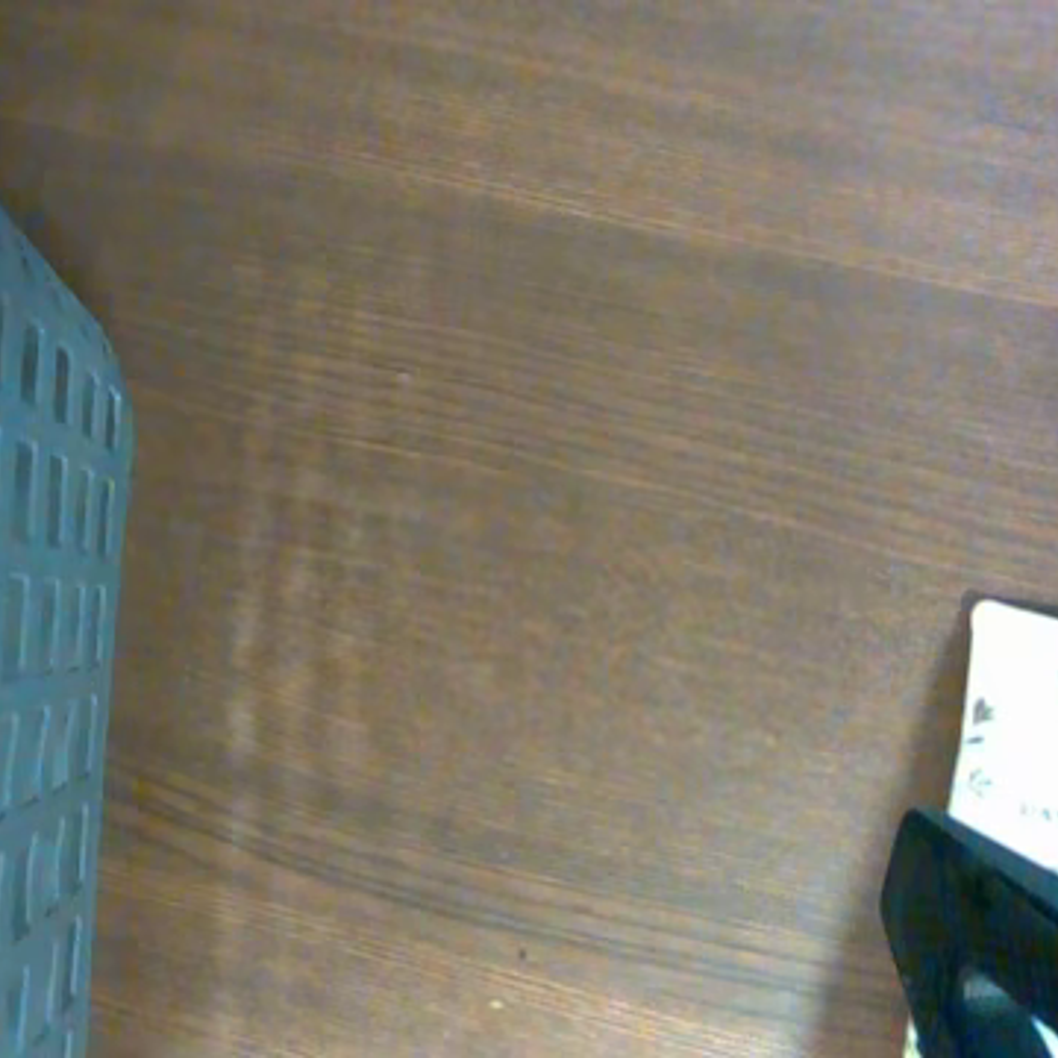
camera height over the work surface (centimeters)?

36.4

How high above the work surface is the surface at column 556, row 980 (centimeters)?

0.0

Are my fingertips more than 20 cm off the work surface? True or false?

true

